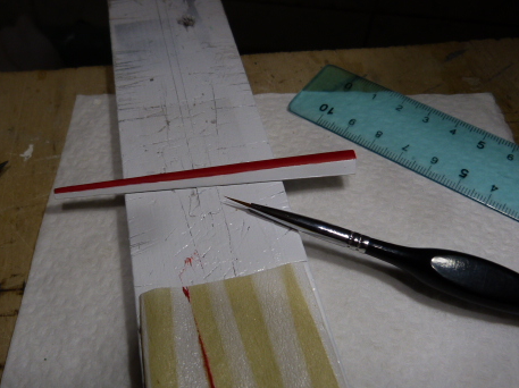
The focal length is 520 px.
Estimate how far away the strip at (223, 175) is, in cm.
14.9
